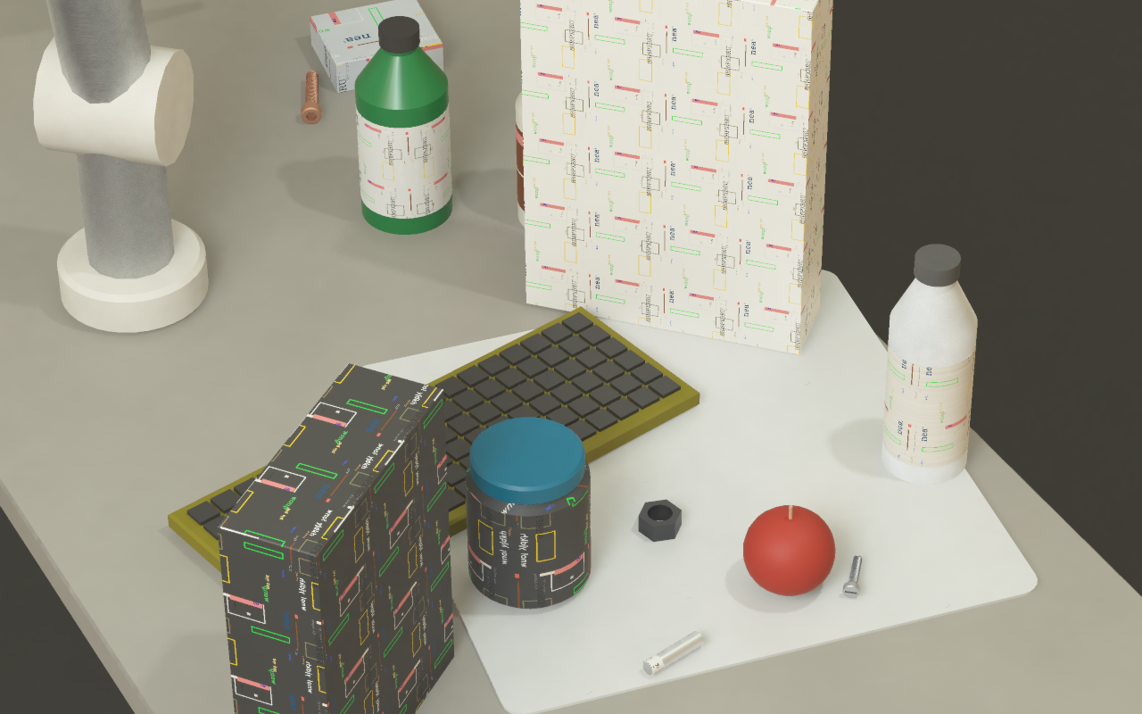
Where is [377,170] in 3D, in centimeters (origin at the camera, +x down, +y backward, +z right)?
(-13.8, -259.6, -14.2)

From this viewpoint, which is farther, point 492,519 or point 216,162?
point 216,162

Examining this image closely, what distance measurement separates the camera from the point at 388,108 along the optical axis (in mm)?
2558

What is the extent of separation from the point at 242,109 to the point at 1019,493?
732mm

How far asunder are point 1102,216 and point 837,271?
1.089ft

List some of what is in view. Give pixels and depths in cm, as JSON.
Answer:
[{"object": "nut", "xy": [659, 513], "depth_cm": 236.1}, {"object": "bolt", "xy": [852, 584], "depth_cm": 229.5}]

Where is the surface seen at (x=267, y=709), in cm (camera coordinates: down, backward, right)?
(21.0, -210.6, -18.2)

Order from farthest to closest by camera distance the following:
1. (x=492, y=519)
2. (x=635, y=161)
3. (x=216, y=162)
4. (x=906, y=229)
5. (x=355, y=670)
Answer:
(x=906, y=229), (x=216, y=162), (x=635, y=161), (x=492, y=519), (x=355, y=670)

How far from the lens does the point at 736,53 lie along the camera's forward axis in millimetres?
2365

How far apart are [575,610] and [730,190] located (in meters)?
0.331

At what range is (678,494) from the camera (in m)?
2.385

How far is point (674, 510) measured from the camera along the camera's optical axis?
235.2 centimetres

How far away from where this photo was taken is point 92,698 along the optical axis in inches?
137.26

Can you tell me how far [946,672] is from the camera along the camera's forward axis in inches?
88.52

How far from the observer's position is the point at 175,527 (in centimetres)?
235.3

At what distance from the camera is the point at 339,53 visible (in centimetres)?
277.0

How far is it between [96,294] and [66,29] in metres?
0.221

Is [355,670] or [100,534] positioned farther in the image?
[100,534]
